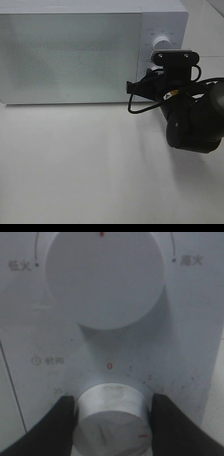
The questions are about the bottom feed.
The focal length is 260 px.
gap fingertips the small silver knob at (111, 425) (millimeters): 10
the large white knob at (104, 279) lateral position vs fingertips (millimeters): left by 3
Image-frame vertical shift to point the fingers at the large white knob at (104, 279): up
